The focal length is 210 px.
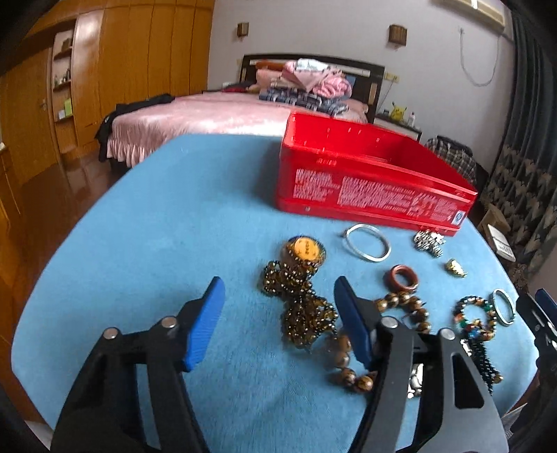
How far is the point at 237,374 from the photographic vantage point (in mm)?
96

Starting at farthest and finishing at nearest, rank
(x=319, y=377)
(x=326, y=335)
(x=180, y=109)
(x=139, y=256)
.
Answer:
(x=180, y=109), (x=139, y=256), (x=326, y=335), (x=319, y=377)

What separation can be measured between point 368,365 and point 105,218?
265 mm

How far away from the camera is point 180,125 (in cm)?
70.0

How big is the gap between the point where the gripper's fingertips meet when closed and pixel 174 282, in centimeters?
7.7

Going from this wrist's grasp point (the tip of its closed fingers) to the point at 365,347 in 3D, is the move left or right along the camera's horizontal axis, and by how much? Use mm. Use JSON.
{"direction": "right", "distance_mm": 31}

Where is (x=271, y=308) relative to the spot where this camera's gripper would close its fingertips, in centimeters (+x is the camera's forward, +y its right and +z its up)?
(0.2, -0.5, -1.7)

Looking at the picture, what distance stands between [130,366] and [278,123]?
2.930 feet

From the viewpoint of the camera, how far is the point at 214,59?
259.5cm

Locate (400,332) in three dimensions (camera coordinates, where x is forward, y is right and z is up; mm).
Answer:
(64, 45, -39)

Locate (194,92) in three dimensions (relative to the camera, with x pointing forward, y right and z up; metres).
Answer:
(2.821, -1.423, 2.266)

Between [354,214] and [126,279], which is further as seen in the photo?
[354,214]

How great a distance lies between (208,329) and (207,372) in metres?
0.036

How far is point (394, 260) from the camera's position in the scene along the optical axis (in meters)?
0.176

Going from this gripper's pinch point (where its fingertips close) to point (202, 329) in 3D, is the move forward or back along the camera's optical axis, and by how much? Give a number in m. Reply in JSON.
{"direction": "back", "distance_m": 0.053}

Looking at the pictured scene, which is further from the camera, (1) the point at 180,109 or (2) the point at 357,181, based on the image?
(1) the point at 180,109

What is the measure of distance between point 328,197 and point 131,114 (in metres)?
1.519

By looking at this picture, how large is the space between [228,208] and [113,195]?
0.169 m

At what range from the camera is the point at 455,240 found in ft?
0.681

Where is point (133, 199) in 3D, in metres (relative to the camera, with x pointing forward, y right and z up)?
(0.213, -0.177, 0.035)

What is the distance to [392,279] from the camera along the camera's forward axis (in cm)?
14.9

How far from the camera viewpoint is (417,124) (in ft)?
5.753

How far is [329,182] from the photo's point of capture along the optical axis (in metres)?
0.189

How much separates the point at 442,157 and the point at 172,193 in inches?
88.00

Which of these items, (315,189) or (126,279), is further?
(315,189)

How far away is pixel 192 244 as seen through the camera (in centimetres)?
16.9

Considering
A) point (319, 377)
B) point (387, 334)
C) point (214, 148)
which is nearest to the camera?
point (387, 334)
